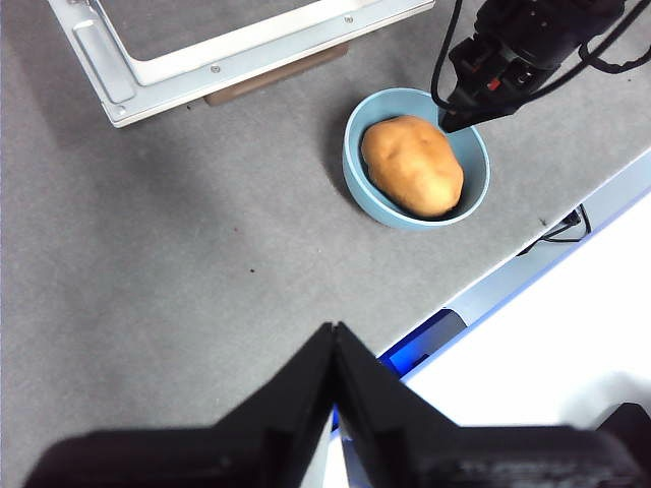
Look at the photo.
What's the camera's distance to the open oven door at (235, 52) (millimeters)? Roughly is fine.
Around 359 millimetres.
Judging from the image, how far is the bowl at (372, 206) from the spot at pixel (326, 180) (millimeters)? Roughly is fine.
Around 53 millimetres.
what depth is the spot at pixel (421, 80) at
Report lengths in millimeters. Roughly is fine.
Around 441 millimetres.
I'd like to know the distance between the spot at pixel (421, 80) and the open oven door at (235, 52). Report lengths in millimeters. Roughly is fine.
Around 180 millimetres.
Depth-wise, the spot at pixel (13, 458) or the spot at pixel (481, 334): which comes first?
The spot at pixel (13, 458).
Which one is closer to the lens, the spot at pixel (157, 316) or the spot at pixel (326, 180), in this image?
The spot at pixel (157, 316).
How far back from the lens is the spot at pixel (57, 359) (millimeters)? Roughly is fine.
Around 324 millimetres.
